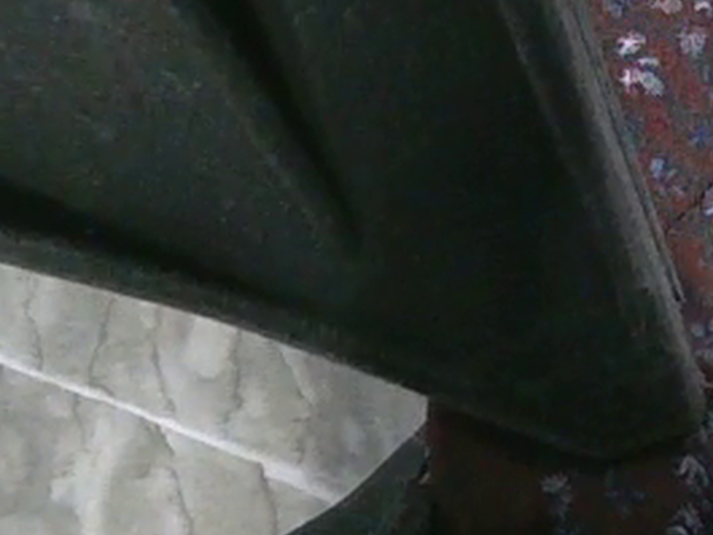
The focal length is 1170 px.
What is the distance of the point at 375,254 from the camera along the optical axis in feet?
0.319

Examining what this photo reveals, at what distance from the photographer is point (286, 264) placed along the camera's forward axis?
99mm

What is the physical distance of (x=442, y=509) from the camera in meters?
0.108

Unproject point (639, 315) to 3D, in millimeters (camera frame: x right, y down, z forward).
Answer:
(24, 4, 99)

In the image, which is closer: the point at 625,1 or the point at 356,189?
the point at 356,189

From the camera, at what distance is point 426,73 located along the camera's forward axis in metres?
0.087

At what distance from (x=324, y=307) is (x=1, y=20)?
3.2cm

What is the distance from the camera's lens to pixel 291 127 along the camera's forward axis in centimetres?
9.1

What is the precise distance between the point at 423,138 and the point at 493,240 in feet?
0.036

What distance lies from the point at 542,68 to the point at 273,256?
0.027m

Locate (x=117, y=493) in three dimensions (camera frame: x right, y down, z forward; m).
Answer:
(-0.030, 0.030, 0.165)

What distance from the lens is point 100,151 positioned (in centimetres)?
9.4

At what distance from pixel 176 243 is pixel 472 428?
39 mm

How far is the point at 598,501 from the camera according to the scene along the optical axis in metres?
0.116

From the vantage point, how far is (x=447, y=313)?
0.328 ft

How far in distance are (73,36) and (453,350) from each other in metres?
0.038

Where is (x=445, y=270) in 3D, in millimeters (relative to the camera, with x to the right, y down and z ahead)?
(8, 0, 98)

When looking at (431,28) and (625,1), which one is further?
(625,1)

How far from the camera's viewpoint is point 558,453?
0.382ft

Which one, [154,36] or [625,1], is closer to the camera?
[154,36]
